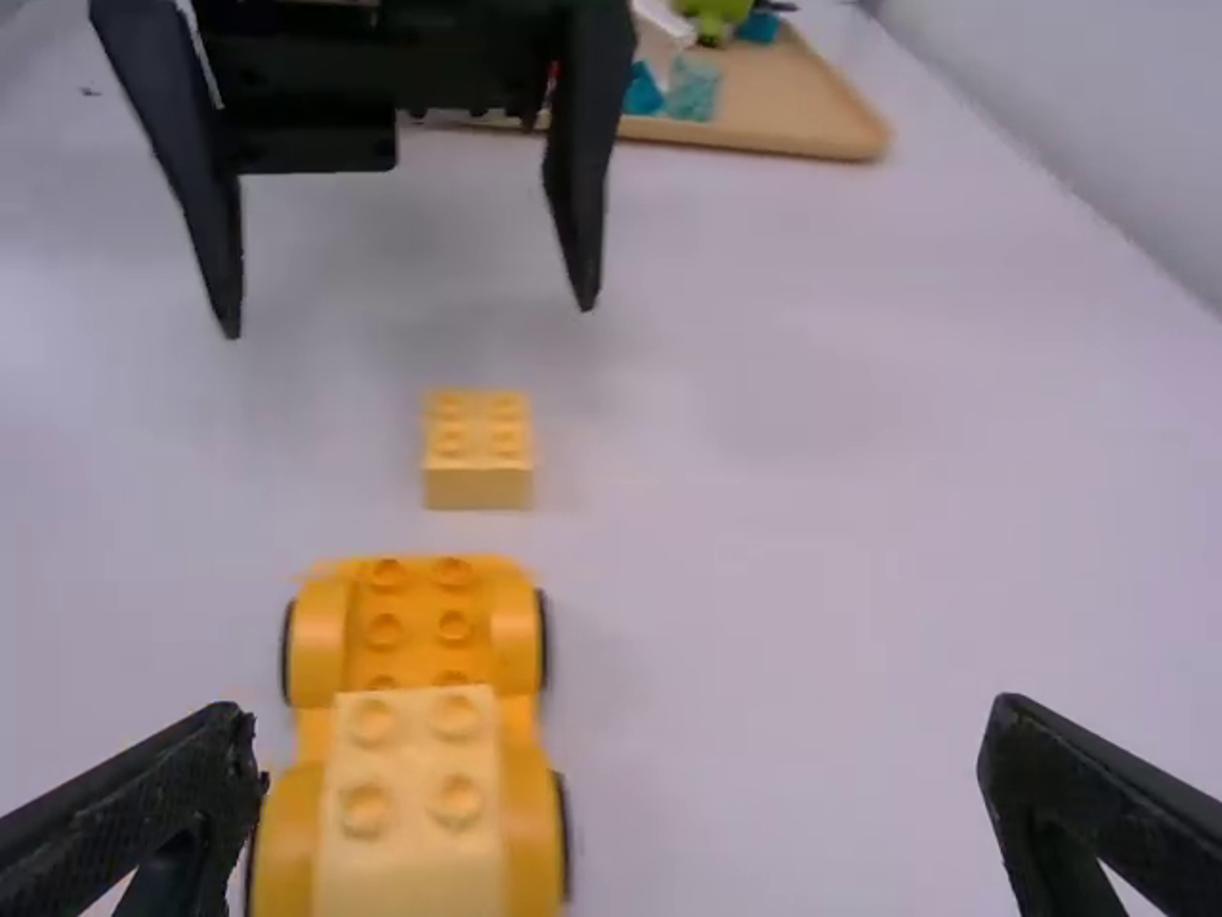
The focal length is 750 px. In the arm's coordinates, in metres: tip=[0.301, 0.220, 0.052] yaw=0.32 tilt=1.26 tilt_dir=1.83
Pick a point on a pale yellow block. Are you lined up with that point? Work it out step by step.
Pale yellow block: at (409, 826)
Spot straight below the gripper: (564, 892)
Offset right in the picture ≈ -0.029 m
Offset up in the picture ≈ 0.007 m
Picture right, in the arm's axes = (cos(yaw), sin(yaw)) = (cos(0.32), sin(0.32)) = (0.949, 0.315)
Picture up, in the arm's axes = (-sin(yaw), cos(yaw)) = (-0.315, 0.949)
Move = offset right × picture right + offset up × picture up = -0.029 × (0.949, 0.315) + 0.007 × (-0.315, 0.949) = (-0.030, -0.002) m
New position = tip + move = (0.301, 0.220) + (-0.030, -0.002) = (0.271, 0.218) m
Distance to move = √((-0.030)² + (-0.002)²) = 0.030 m
Lined up (within 0.02 m)? 0.030 ≥ 0.02, so no
